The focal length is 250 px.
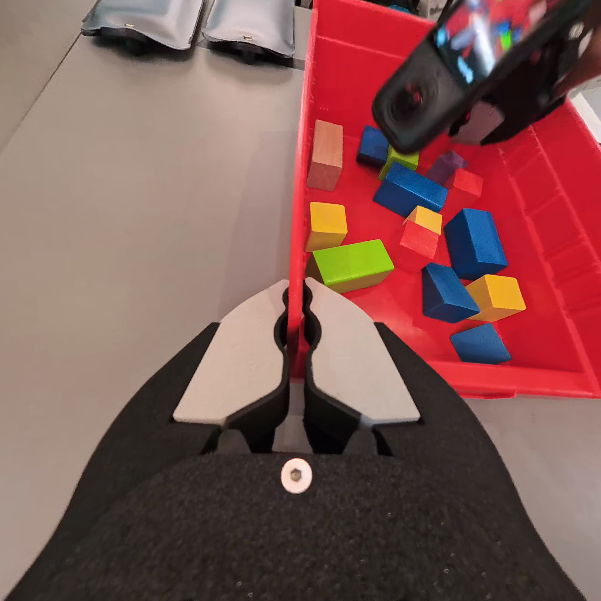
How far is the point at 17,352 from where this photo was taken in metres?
0.158

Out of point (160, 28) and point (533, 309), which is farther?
point (160, 28)

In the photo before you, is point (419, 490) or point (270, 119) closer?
point (419, 490)

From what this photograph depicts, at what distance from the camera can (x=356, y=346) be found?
0.084m

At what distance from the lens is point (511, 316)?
0.704 ft

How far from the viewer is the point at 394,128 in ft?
0.501

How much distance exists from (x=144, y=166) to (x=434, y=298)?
28.0 centimetres

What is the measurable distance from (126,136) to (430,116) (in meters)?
0.264

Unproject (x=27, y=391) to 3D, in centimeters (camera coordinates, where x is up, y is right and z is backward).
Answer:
(-5.5, -16.4, -15.1)

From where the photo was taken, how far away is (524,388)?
15.3 cm

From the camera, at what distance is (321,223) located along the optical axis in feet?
0.652

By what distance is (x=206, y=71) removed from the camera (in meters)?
0.301

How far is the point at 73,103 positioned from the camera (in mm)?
245

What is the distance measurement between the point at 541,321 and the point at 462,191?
0.137 meters

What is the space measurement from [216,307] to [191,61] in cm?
32.0

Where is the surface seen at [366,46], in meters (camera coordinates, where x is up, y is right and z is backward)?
(0.232, 0.060, -0.230)

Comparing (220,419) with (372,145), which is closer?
(220,419)
